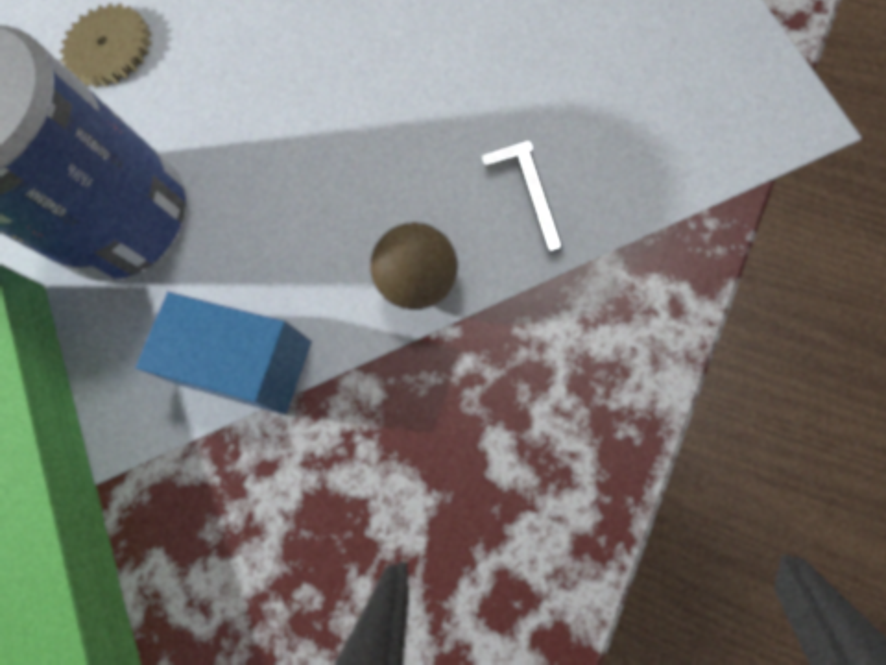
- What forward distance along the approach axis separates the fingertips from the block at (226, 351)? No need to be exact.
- Around 179 millimeters.
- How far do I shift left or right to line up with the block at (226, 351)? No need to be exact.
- 126 millimeters to the left.
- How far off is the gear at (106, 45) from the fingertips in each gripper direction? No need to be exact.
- 225 millimeters to the left, 53 millimeters up, 341 millimeters forward.
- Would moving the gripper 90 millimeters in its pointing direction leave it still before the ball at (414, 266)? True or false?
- True.
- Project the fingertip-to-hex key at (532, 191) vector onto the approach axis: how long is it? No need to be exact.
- Around 240 millimeters.
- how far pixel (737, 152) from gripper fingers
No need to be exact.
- Around 268 millimeters.
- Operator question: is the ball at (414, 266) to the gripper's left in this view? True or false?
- True.
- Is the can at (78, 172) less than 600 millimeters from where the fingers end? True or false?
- True.
